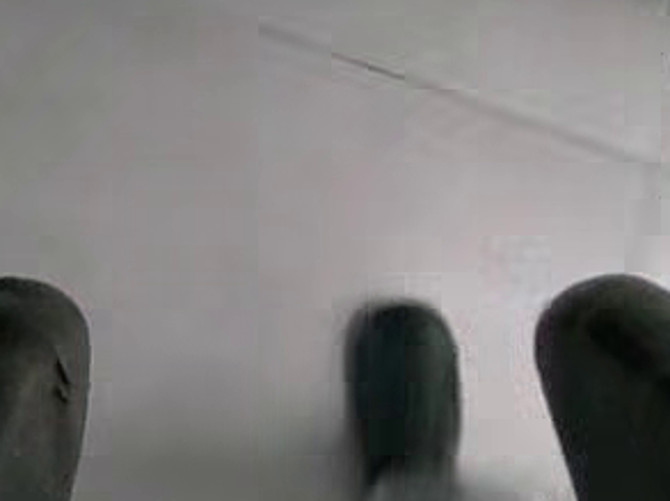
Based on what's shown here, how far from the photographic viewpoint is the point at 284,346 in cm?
65.7

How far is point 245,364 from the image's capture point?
2.137 feet

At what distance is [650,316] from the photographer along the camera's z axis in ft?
0.301

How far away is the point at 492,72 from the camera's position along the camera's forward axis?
695 mm

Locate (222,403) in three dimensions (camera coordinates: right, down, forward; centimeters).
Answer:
(-7.9, 10.7, 64.7)

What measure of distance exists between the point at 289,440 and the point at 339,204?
17.0cm

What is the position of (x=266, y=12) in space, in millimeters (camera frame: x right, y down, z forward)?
(-50, -172, 678)

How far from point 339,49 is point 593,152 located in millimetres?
200

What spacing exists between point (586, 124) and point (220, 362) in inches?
12.54

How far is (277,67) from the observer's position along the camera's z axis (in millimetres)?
674

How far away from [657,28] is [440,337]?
0.287m

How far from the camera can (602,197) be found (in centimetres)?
69.8

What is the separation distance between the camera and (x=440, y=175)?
68.3cm

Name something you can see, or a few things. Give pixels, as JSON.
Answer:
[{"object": "pale tiled floor", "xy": [211, 179]}]

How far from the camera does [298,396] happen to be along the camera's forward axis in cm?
65.5
